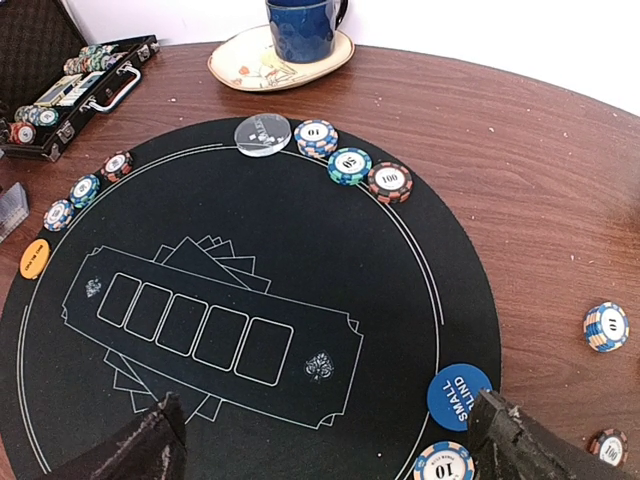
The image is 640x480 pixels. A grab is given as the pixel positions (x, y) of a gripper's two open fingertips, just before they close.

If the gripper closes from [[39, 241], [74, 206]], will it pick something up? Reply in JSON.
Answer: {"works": false, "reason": "finger_hits_object"}

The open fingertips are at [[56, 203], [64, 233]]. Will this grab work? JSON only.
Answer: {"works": true}

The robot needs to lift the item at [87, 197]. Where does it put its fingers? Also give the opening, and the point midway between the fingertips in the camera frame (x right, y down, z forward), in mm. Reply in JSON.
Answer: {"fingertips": [[68, 189], [76, 226]], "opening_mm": 74, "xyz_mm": [-293, -35, 316]}

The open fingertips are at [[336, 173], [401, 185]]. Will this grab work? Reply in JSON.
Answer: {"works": false, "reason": "too_narrow"}

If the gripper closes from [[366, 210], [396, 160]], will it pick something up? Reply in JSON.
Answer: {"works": true}

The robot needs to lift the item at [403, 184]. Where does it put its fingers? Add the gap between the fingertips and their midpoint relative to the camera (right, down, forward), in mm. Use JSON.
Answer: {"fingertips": [[322, 171], [417, 187]], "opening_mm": 90, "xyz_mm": [41, -54, 308]}

